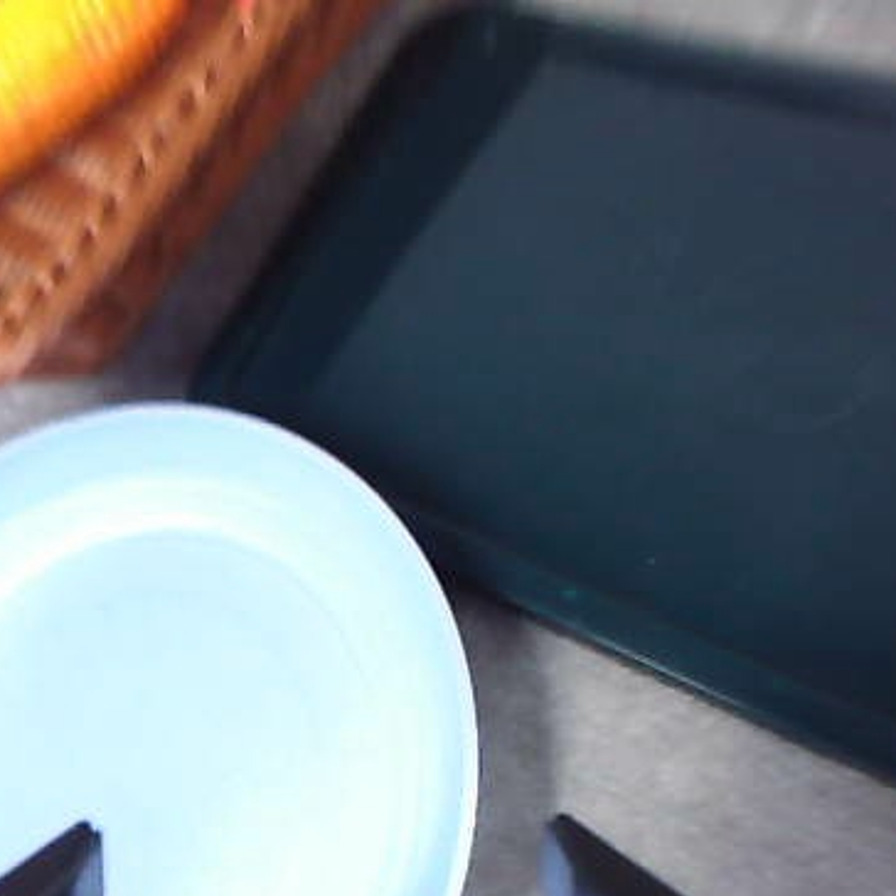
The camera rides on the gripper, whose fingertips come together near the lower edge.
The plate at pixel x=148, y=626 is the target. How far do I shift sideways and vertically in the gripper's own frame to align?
Go 4.8 cm left and 4.9 cm down.
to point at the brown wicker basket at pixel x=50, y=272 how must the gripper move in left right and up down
Just 6.9 cm left and 4.5 cm up.
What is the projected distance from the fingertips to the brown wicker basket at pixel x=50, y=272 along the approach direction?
Around 18.9 cm forward.
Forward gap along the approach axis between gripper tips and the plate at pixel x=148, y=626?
The plate at pixel x=148, y=626 is 17.8 cm ahead.
